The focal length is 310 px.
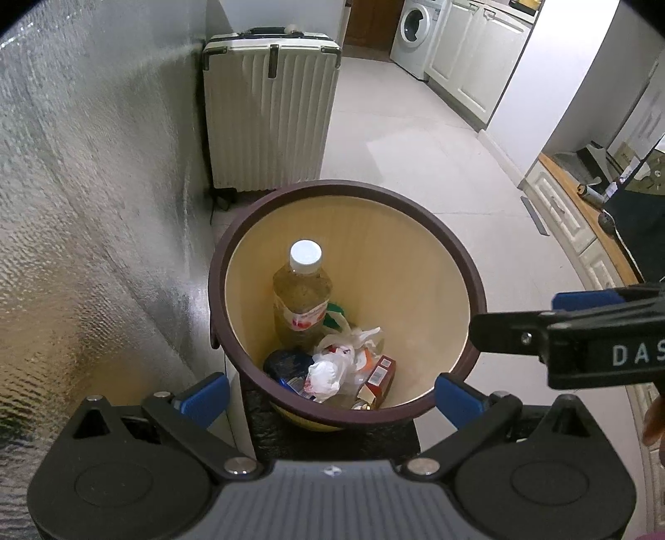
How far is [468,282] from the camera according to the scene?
28.1 cm

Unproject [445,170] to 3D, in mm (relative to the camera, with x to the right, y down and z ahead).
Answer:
(512, -598, 1249)

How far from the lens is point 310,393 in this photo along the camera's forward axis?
0.367 metres

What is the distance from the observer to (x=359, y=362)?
45.5 cm

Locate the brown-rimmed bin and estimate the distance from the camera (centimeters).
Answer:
[449,241], 29.9 centimeters

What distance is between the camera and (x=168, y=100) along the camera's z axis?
316mm

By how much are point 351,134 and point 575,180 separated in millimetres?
1094

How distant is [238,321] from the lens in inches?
10.97

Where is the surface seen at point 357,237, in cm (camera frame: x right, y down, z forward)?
(3.0, -7.6, 35.8)

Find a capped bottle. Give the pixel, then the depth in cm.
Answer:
(302, 299), 34.8 cm

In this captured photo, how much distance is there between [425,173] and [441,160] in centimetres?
18.6

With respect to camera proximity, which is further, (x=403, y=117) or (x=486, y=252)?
(x=403, y=117)

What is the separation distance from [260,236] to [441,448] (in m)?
0.273

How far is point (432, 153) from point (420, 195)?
0.380 m

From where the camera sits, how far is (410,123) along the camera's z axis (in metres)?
1.433

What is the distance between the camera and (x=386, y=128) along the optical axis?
1.353m

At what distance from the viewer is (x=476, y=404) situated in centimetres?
10.0

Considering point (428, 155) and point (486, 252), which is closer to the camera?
point (486, 252)

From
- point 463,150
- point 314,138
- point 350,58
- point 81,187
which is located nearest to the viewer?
point 81,187
